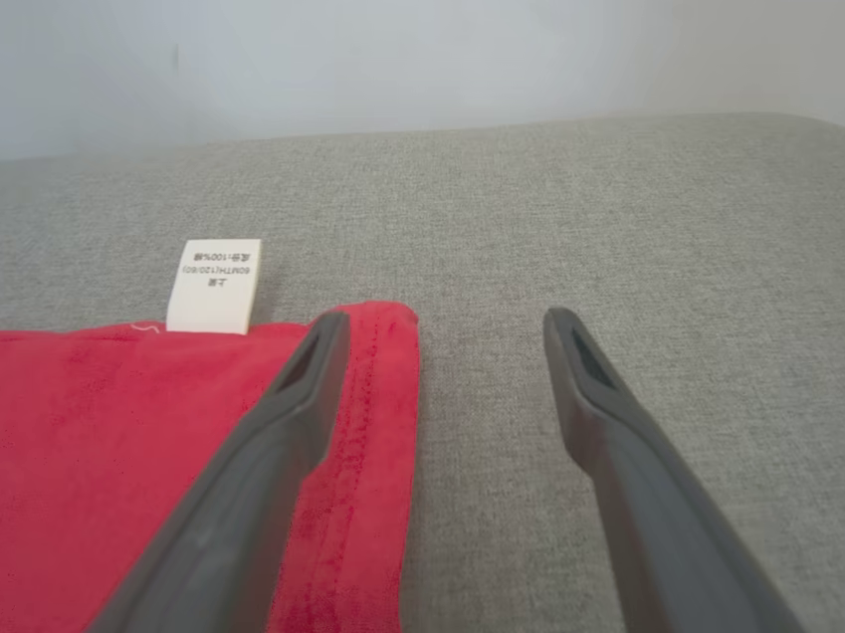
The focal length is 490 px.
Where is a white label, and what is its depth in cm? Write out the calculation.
Location: (214, 286)
Endpoints: (210, 331), (216, 239)
Size in the image = √((216 − 210)² + (331 − 239)²) = 92 px
True size ≈ 3.1 cm
Depth = focal length × true size ÷ size in the image = 490 × 3.1 ÷ 92 = 16.5 cm
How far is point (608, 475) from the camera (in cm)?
7.5
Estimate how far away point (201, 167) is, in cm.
24.7
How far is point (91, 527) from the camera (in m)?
0.120
